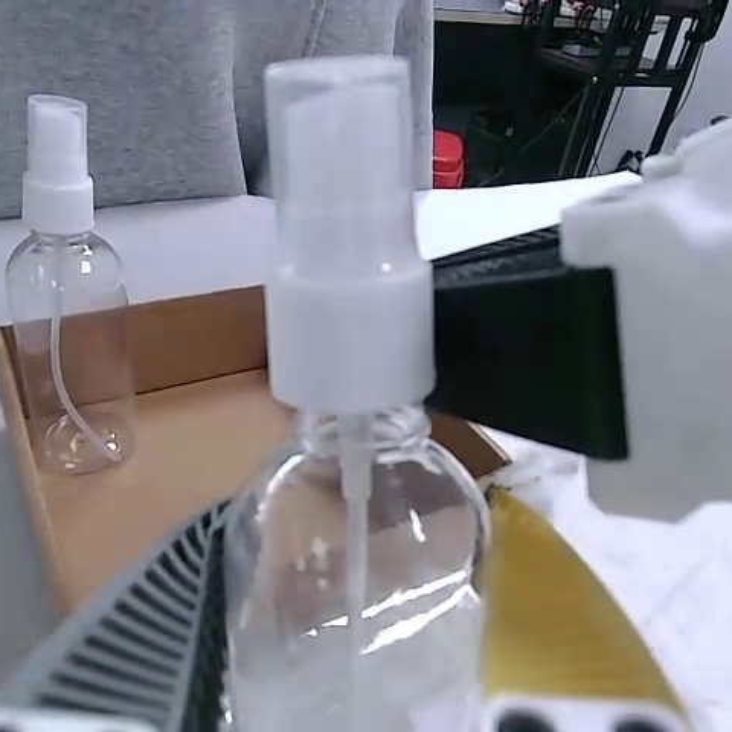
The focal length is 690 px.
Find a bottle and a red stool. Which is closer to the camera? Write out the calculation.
Bottle: at (64, 273), depth ≈ 23.5 cm
Red stool: at (447, 144), depth ≈ 154.7 cm
Depths: 23.5 < 154.7
Closer to the camera: bottle
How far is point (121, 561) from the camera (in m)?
0.253
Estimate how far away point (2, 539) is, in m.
0.256
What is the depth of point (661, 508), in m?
0.082
